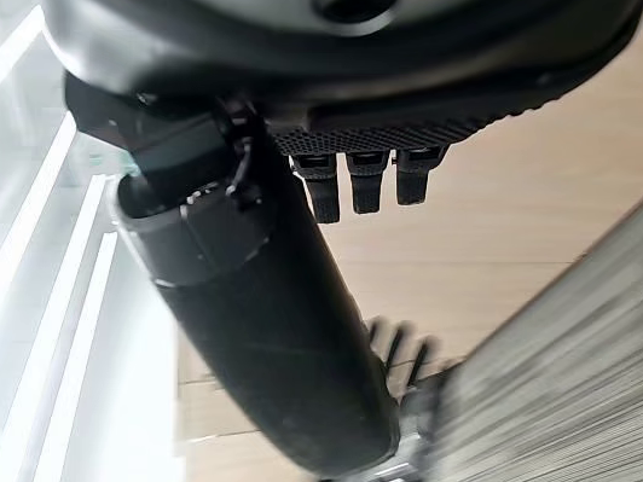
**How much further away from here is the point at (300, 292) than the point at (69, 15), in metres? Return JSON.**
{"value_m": 0.021}

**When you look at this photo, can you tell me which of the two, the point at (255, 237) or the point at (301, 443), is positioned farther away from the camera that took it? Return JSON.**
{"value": "point at (301, 443)"}

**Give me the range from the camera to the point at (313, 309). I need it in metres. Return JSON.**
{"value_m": 0.072}

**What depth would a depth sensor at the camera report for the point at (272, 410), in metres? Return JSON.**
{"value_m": 0.082}

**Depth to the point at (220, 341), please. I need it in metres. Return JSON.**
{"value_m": 0.069}

